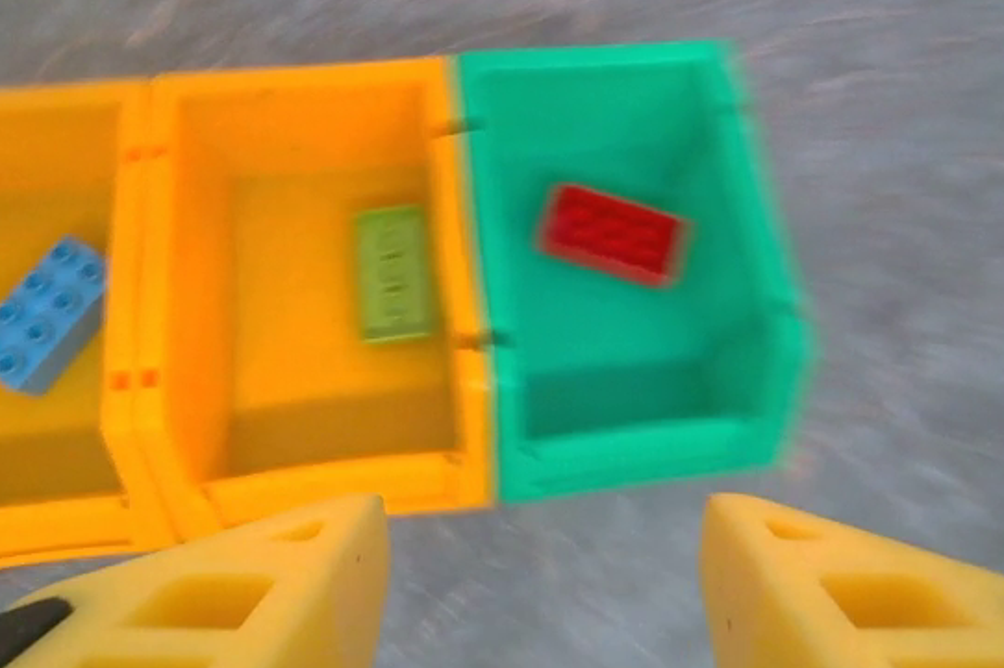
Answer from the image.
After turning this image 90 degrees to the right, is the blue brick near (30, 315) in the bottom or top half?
top
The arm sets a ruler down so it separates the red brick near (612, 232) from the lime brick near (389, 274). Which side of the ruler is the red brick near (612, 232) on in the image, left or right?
right
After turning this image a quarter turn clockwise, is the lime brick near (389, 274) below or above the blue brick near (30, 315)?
below
